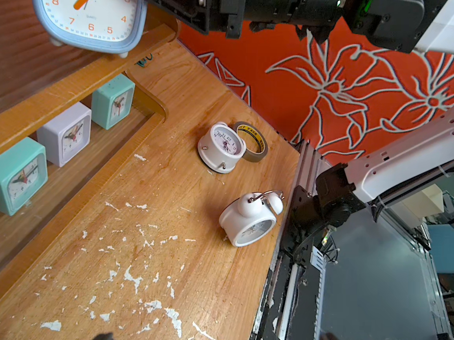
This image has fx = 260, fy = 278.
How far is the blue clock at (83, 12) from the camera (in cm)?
22.0
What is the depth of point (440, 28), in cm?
24.7
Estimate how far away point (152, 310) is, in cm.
33.6
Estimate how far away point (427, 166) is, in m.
0.402
